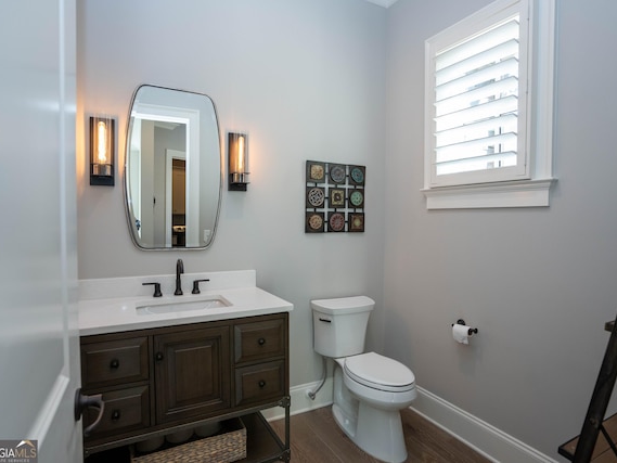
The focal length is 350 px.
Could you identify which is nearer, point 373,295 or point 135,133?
point 135,133

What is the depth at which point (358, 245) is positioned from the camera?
8.95 feet

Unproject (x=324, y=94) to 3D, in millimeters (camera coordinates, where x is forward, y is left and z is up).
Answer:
(2547, -120, 996)

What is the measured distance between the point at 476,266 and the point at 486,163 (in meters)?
0.61

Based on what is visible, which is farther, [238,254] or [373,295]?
[373,295]

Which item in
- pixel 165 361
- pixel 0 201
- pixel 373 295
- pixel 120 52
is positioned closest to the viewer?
pixel 0 201

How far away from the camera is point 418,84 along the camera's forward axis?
2492 mm

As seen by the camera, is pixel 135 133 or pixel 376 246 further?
pixel 376 246

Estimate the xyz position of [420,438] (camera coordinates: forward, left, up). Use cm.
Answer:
(219, -70, -130)

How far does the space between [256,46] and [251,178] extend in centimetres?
87

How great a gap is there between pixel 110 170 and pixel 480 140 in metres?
2.07

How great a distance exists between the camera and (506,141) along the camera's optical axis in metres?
1.88

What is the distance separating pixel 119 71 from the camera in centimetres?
194

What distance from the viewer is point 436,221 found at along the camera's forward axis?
7.70ft

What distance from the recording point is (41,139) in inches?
21.1

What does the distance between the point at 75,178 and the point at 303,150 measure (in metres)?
1.82

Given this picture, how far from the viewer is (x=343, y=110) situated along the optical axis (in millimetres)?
2624

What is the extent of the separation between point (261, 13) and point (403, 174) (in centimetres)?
147

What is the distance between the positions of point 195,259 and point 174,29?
53.4 inches

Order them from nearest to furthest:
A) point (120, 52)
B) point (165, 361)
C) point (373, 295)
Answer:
point (165, 361) → point (120, 52) → point (373, 295)

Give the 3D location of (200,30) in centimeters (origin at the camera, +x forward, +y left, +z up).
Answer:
(213, 65, 121)

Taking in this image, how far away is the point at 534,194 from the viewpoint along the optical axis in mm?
1791

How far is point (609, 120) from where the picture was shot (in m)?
1.52
